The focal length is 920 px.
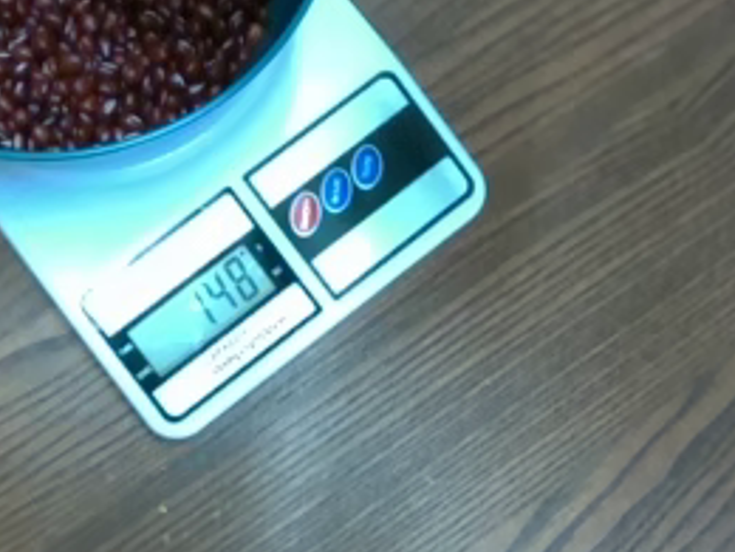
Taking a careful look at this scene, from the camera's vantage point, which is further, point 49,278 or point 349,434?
point 349,434

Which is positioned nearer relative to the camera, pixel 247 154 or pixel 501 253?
pixel 247 154

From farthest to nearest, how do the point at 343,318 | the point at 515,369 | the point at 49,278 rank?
the point at 515,369 → the point at 343,318 → the point at 49,278

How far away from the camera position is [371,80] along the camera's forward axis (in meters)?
0.345

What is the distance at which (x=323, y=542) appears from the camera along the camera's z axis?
335mm

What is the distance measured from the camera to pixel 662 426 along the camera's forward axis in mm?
366

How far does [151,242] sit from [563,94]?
0.174 meters

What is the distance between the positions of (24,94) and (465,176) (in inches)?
6.35

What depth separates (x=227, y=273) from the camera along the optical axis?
1.074 ft

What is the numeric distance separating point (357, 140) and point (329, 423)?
0.105 m

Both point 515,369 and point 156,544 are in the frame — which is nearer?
point 156,544

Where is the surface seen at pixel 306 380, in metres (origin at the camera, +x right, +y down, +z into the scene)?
(-0.024, 0.039, 0.344)

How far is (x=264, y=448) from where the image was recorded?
337 millimetres

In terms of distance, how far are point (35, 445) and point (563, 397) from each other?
7.80 inches

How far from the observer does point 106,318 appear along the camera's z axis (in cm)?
31.4

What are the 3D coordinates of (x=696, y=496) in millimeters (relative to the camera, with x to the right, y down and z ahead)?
(121, 83, 364)

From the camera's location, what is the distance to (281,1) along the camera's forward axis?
11.94 inches

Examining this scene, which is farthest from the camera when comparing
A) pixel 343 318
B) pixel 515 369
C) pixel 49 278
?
pixel 515 369

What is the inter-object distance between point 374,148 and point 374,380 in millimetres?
86

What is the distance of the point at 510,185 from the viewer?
370 millimetres

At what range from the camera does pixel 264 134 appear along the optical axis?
33.3 centimetres

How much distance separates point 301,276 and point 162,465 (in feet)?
0.282

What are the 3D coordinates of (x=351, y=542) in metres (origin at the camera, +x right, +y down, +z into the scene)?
(-0.007, 0.097, 0.337)
